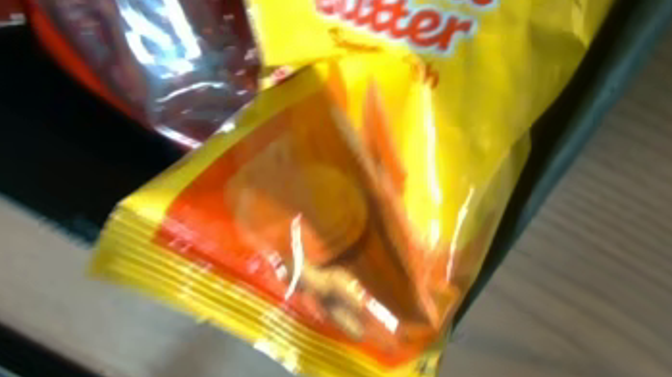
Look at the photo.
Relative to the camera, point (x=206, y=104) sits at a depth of 12.1 centimetres.
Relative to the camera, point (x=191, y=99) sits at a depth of 12.2 centimetres.
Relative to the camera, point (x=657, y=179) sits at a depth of 16.0 centimetres.
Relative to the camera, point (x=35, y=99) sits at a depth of 15.3 centimetres.
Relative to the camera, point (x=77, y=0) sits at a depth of 12.4 centimetres.
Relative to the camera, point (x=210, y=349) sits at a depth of 30.3 centimetres.
